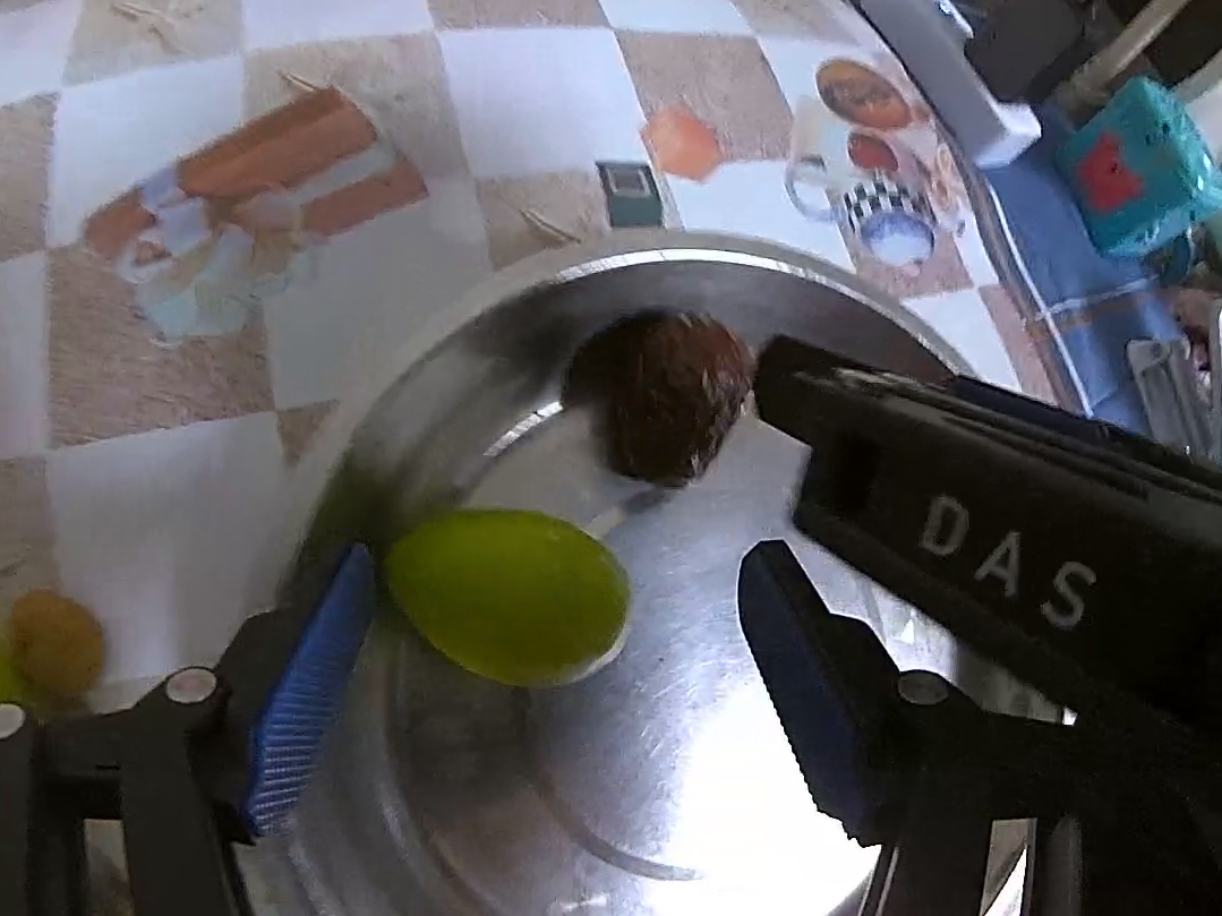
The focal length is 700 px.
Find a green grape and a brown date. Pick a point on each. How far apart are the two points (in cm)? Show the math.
Green grape: pixel (504, 595), depth ~ 13.5 cm
Brown date: pixel (667, 400), depth ~ 17.7 cm
Difference across the image ~ 5.4 cm
Depth difference = 17.7 - 13.5 = 4.2 cm
Straight-line distance = sqrt(difference across the image**2 + depth difference**2) = sqrt(5.4**2 + 4.2**2) = 6.8 cm
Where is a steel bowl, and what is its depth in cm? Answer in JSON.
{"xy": [650, 902], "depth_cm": 14.1}
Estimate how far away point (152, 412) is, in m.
0.16
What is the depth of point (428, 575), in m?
0.14
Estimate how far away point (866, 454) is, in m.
0.07
